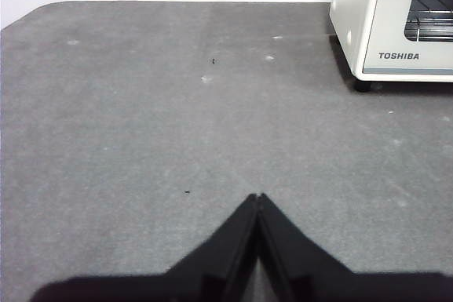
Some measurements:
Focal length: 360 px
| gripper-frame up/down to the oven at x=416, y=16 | up: 0.057 m |
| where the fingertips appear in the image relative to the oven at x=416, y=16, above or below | below |
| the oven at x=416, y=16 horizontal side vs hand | right |
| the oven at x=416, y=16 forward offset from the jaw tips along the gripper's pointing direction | 0.259 m |
